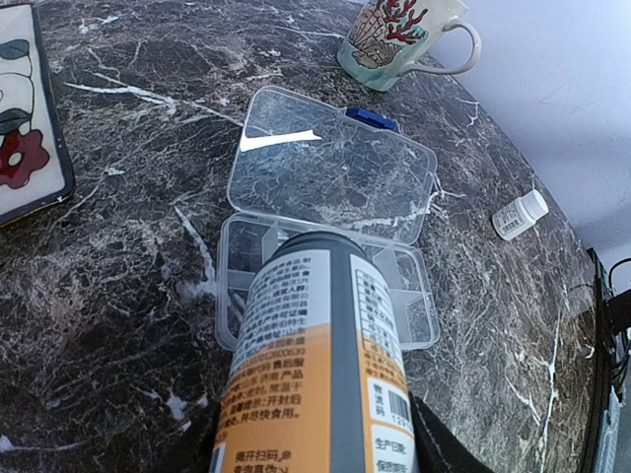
(1) Which sits further from the lens, the pill organizer @ (423, 317) or the mug @ (395, 39)?
Solution: the mug
(2) How do the orange pill bottle @ (315, 374) and the small white bottle @ (518, 214) compare, which is closer to the camera?
Solution: the orange pill bottle
(3) The point at (144, 76) is how far from the camera in cm?
Solution: 20.0 cm
(4) I'm trying to tell which is farther from the camera, the point at (109, 427) or the point at (207, 439).
Solution: the point at (109, 427)
(5) Find the distance between the point at (210, 440) and the camera. Report lengths in cm.
Solution: 7.3 cm
(6) Depth difference? the point at (485, 124) vs. the point at (213, 356). Report lengths in cm.
Solution: 36.9 cm
(7) Let me know the depth of the point at (404, 236). Report lengths in cm.
Solution: 24.1 cm
